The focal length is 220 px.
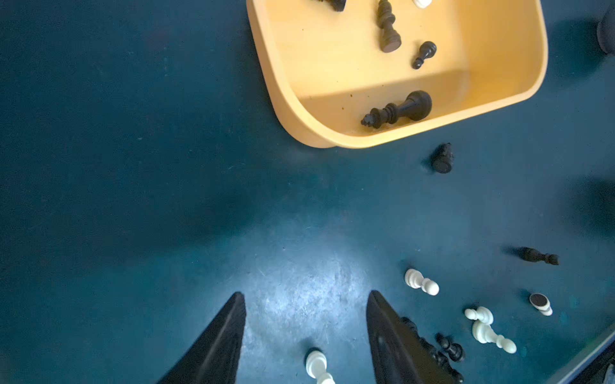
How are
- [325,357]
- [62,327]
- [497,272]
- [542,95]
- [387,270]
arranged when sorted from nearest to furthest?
[62,327]
[325,357]
[387,270]
[497,272]
[542,95]

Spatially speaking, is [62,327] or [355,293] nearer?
[62,327]

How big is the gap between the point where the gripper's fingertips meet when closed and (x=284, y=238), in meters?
0.078

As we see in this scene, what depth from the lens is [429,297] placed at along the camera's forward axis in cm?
21.3

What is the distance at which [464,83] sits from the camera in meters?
0.227

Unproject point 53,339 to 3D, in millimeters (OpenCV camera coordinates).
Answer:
(-148, 84, 126)

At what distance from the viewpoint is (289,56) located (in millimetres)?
174

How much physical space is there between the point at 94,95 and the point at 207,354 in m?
0.163

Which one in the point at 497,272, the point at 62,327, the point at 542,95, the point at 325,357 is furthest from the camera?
the point at 542,95

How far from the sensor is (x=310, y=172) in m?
0.179

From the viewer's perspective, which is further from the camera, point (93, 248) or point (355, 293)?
point (355, 293)

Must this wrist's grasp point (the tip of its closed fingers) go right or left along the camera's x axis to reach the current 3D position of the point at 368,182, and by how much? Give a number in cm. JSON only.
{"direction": "right", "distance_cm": 5.8}

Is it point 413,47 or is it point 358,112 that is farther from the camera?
point 413,47

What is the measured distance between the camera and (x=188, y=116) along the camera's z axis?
15.3 cm

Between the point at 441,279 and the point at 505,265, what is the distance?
0.099m

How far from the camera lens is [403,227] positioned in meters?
0.206

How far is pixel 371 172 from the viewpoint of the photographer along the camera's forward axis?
0.197 meters

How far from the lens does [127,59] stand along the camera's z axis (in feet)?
0.469

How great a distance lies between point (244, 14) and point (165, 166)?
124 millimetres

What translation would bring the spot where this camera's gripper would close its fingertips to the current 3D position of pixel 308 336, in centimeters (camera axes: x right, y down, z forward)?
(0.3, 6.3, 7.9)

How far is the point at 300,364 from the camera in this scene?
0.171 meters

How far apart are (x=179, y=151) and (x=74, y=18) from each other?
0.315 ft

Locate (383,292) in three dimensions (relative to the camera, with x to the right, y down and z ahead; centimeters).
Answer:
(7.2, 9.1, 19.7)

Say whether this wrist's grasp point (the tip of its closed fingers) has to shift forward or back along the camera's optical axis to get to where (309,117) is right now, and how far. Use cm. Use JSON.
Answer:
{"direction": "forward", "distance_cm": 1.8}

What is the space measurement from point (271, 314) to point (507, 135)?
1.055 feet

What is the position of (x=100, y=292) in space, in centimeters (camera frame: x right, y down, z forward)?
(-12.8, 6.1, 13.4)

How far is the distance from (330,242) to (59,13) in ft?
0.759
